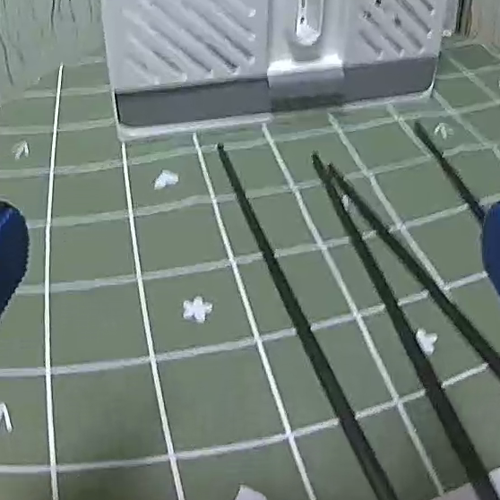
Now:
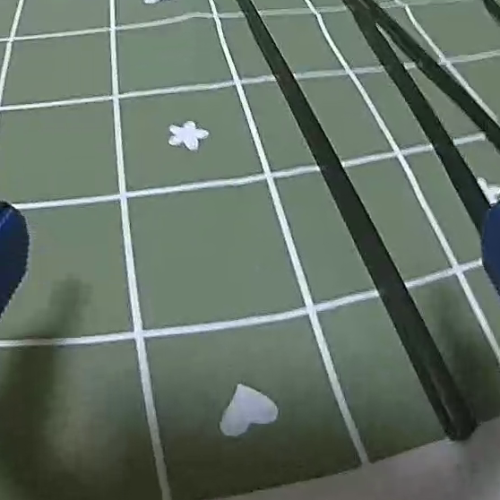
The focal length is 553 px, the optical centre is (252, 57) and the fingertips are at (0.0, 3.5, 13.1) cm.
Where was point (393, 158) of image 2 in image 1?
[353, 319]
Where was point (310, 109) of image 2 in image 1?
[287, 283]
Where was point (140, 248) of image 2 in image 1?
[168, 397]
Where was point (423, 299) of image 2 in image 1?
[369, 425]
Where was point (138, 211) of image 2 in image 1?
[164, 369]
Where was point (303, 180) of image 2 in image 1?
[283, 341]
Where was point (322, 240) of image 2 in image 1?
[298, 386]
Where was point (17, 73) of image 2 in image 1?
[57, 255]
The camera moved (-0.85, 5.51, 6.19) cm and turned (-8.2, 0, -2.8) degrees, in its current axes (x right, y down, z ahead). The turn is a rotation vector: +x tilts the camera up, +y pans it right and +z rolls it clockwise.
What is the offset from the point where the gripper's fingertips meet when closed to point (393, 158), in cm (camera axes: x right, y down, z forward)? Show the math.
Match in image 1: (353, 319)
Lens distortion: too large to triangulate
Depth by eye ≈ 19.2 cm
Right of the camera ≈ 5.1 cm
Down from the camera ≈ 3.6 cm
Offset = (right, down, depth) - fingertips = (5.1, 3.6, 19.2) - (0.0, 3.5, 13.1) = (5.1, 0.1, 6.1) cm
Between the fingers? no
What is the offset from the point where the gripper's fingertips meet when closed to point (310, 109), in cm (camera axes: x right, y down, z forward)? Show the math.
Match in image 1: (287, 283)
Lens distortion: too large to triangulate
Depth by eye ≈ 21.1 cm
Right of the camera = (x - centre x) * depth / focal length = (310 - 252) * 21.1 / 553 = 2.2 cm
Down from the camera = (y - centre y) * depth / focal length = (109 - 57) * 21.1 / 553 = 2.0 cm
Offset = (right, down, depth) - fingertips = (2.2, 2.0, 21.1) - (0.0, 3.5, 13.1) = (2.2, -1.5, 8.0) cm
Between the fingers? no
